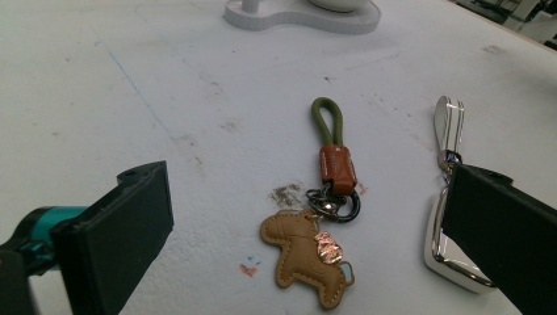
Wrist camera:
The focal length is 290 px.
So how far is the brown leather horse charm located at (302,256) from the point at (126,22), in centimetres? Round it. 29
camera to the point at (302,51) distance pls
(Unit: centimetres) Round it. 32
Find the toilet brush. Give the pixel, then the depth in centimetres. no toilet brush in this image
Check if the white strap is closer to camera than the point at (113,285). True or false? false
